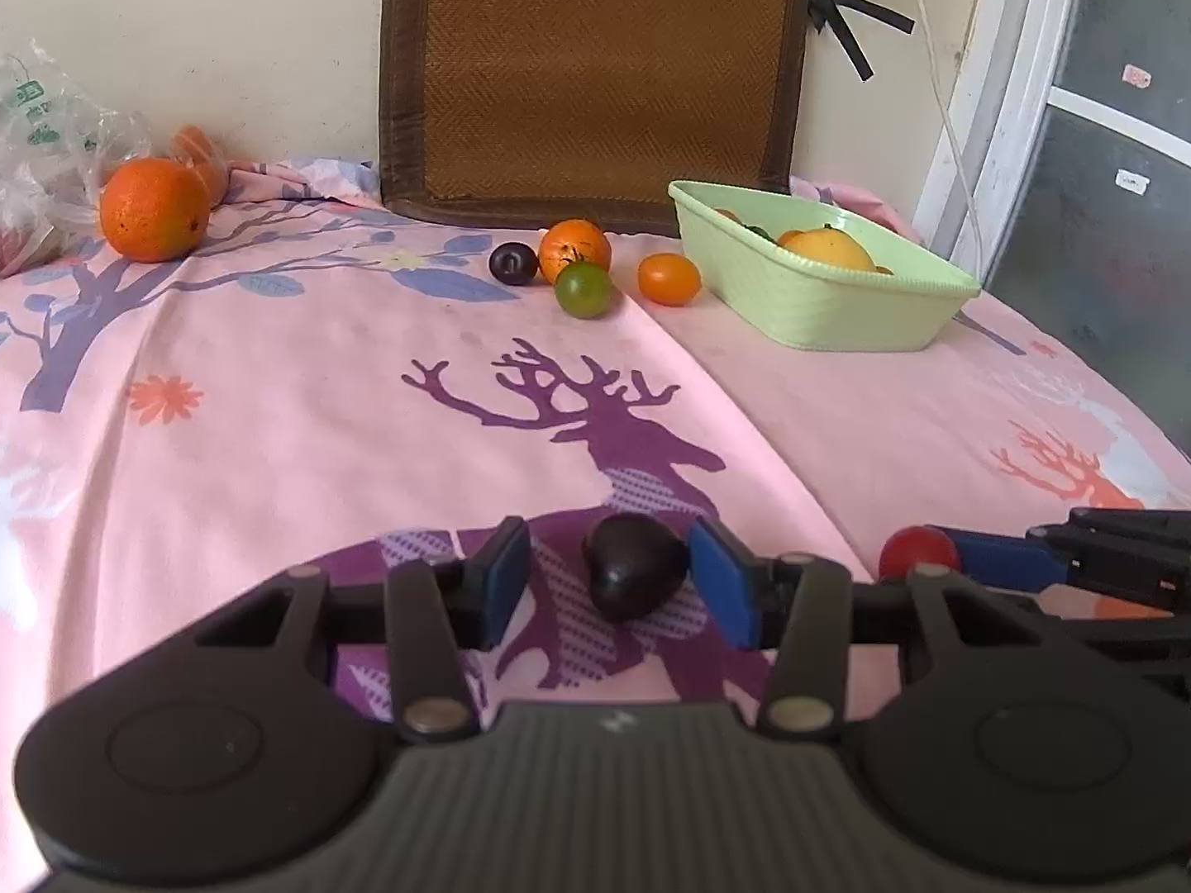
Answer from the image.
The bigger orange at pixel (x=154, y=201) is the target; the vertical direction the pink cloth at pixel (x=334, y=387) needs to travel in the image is up.
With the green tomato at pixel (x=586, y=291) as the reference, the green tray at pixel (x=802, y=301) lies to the right in the picture.
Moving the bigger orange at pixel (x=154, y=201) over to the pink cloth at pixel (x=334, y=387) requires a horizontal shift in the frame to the right.
